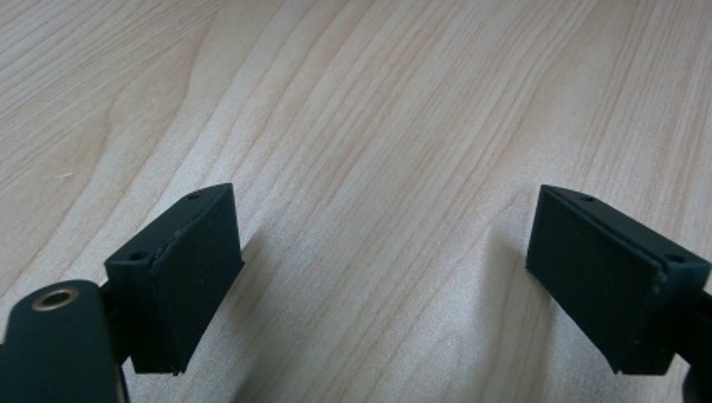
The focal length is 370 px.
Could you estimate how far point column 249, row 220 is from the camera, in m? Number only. 0.109
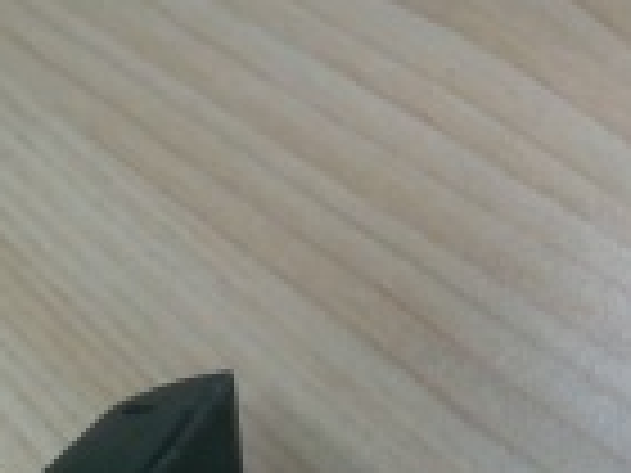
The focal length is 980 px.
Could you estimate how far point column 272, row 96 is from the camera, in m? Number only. 0.138
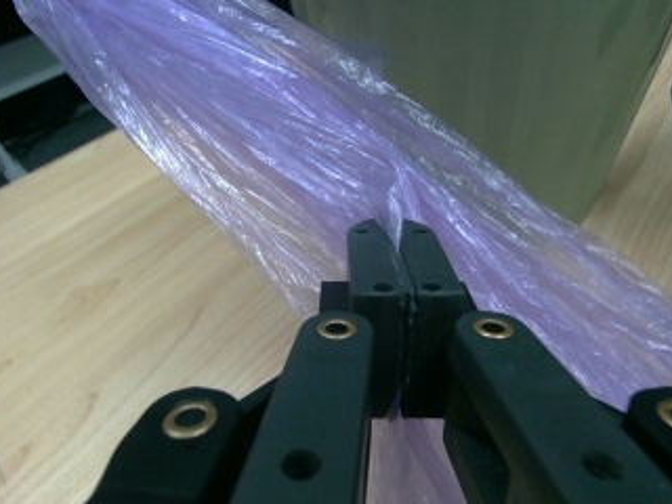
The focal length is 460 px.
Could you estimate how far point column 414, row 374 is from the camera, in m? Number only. 0.085
